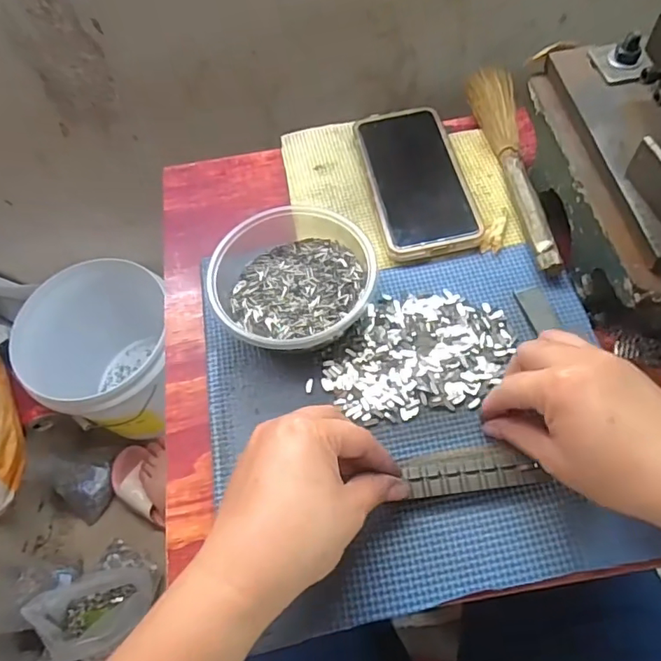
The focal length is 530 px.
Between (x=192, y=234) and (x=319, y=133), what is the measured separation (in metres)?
0.153

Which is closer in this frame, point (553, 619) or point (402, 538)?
point (402, 538)

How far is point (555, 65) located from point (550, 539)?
0.337 meters

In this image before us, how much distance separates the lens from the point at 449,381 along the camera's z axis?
1.168 feet

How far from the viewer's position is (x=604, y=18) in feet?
1.796

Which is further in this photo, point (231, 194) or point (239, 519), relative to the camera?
point (231, 194)

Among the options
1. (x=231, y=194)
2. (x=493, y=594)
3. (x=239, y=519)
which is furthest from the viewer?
(x=231, y=194)

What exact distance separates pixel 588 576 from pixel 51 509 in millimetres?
992

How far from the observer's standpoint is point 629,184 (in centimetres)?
33.2

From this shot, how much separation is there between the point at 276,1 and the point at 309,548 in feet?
1.834

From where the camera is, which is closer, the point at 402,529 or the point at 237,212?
the point at 402,529

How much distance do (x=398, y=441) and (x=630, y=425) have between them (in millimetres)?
139

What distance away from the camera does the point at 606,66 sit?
389 mm

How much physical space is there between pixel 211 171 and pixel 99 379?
753 mm

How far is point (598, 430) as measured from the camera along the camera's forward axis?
25.4cm

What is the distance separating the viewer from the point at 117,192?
2.656ft

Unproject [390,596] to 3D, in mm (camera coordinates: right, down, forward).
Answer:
(35, 155, 302)

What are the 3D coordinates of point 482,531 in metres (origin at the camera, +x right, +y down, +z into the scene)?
(0.093, 0.123, 0.318)

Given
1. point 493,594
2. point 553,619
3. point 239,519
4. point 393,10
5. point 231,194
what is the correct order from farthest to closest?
1. point 393,10
2. point 231,194
3. point 553,619
4. point 493,594
5. point 239,519

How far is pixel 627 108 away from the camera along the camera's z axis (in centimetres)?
36.2

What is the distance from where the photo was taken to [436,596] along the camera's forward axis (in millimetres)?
305

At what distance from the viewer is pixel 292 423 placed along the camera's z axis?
0.868 ft

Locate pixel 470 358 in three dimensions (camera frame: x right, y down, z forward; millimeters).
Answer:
(96, 20, 360)
